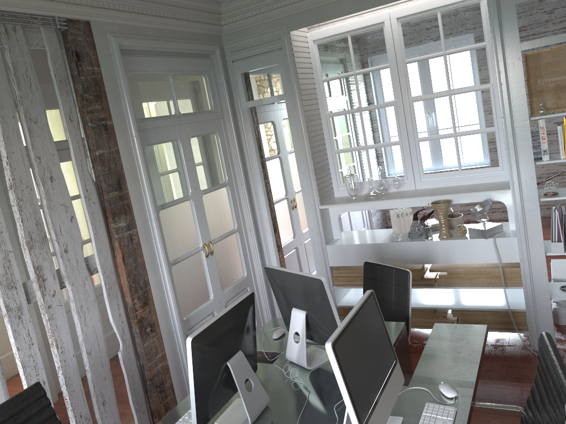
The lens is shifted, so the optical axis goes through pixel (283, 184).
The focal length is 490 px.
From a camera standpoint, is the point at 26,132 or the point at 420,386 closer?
the point at 420,386

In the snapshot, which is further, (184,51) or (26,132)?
(184,51)

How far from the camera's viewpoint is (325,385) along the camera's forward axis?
2275 millimetres

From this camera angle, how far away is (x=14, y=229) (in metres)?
4.06

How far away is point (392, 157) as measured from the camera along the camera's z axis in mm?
4138

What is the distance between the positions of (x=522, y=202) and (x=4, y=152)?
10.6 feet

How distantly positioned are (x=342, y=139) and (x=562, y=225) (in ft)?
5.98

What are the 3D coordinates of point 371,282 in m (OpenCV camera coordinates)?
(0.60, 0.67, 3.32)

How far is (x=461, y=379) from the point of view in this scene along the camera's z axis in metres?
2.12

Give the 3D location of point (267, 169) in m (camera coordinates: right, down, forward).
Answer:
(-0.15, -0.15, 4.84)

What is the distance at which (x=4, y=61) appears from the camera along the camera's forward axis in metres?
4.03

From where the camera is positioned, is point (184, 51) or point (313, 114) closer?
point (184, 51)

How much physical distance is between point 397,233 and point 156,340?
2096 millimetres

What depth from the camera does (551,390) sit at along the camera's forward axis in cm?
162

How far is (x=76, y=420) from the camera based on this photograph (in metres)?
2.70

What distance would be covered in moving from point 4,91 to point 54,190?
1.88ft

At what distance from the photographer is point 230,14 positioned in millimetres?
4049

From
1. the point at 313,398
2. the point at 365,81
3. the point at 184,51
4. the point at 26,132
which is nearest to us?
the point at 313,398

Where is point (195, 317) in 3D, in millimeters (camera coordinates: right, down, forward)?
(-654, 990, 3654)

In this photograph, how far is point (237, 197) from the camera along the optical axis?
429 centimetres

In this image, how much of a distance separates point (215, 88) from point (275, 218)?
132 centimetres

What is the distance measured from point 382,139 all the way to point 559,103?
4.38 feet

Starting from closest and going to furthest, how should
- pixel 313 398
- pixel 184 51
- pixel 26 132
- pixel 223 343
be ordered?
pixel 223 343
pixel 313 398
pixel 26 132
pixel 184 51
